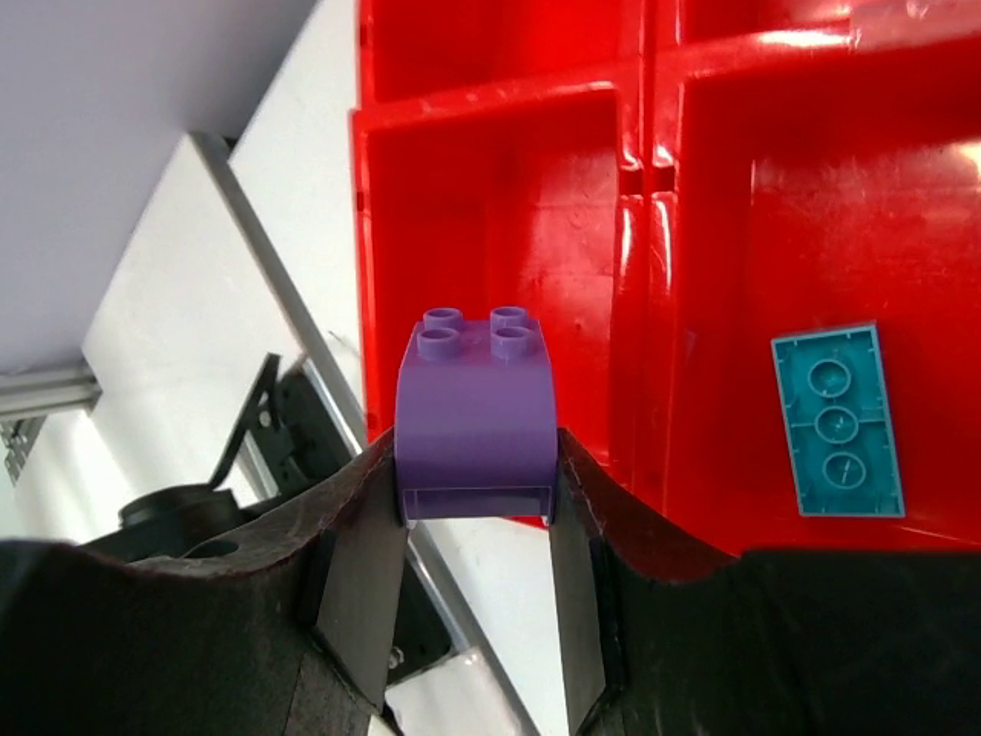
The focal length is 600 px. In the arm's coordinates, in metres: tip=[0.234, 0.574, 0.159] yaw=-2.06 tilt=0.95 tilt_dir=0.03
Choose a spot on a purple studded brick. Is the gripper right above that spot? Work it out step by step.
Purple studded brick: pixel (477, 405)
Spot straight below the gripper: (664, 387)
Offset right in the picture ≈ 0.013 m (measured parallel to the ground, though from here the point appears left of the landing spot)
Offset up in the picture ≈ 0.012 m (measured parallel to the ground, though from here the point appears below the landing spot)
Picture right, in the arm's axes = (cos(yaw), sin(yaw)) = (cos(-2.06), sin(-2.06)) = (-0.470, -0.883)
Picture up, in the arm's axes = (-sin(yaw), cos(yaw)) = (0.883, -0.470)
Move = offset right · picture right + offset up · picture up = 0.013 · (-0.470, -0.883) + 0.012 · (0.883, -0.470) = (0.004, -0.017) m
Goal = tip + move = (0.234, 0.574) + (0.004, -0.017) = (0.238, 0.557) m
Distance to move = √(0.004² + (-0.017)²) = 0.017 m
Lined up (within 0.02 m)? 0.017 < 0.02, so yes
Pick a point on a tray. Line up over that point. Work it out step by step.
Tray: pixel (506, 184)
Spot straight below the gripper: (664, 387)
Offset right in the picture ≈ -0.073 m
Offset up in the picture ≈ 0.090 m
Picture right, in the arm's axes = (cos(yaw), sin(yaw)) = (cos(-2.06), sin(-2.06)) = (-0.470, -0.883)
Picture up, in the arm's axes = (-sin(yaw), cos(yaw)) = (0.883, -0.470)
Move = offset right · picture right + offset up · picture up = -0.073 · (-0.470, -0.883) + 0.090 · (0.883, -0.470) = (0.114, 0.022) m
Goal = tip + move = (0.234, 0.574) + (0.114, 0.022) = (0.348, 0.596) m
Distance to move = √(0.114² + 0.022²) = 0.116 m
Lined up to begin with (within 0.02 m)? 0.116 ≥ 0.02, so no
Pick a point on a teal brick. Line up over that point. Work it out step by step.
Teal brick: pixel (839, 422)
Spot straight below the gripper: (664, 387)
Offset right in the picture ≈ 0.066 m
Offset up in the picture ≈ -0.005 m
Picture right, in the arm's axes = (cos(yaw), sin(yaw)) = (cos(-2.06), sin(-2.06)) = (-0.470, -0.883)
Picture up, in the arm's axes = (-sin(yaw), cos(yaw)) = (0.883, -0.470)
Move = offset right · picture right + offset up · picture up = 0.066 · (-0.470, -0.883) + (-0.005) · (0.883, -0.470) = (-0.035, -0.056) m
Goal = tip + move = (0.234, 0.574) + (-0.035, -0.056) = (0.199, 0.518) m
Distance to move = √((-0.035)² + (-0.056)²) = 0.066 m
Lined up to begin with (within 0.02 m)? 0.066 ≥ 0.02, so no
